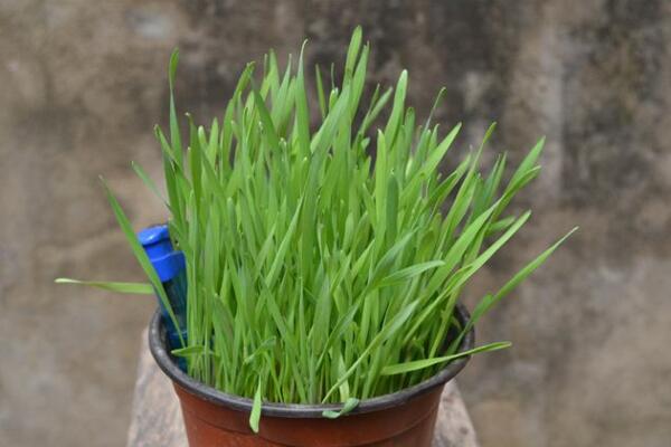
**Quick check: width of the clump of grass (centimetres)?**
17.2 cm

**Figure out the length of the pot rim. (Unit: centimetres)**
11.4 cm

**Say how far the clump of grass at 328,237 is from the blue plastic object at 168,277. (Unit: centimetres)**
7.9 cm

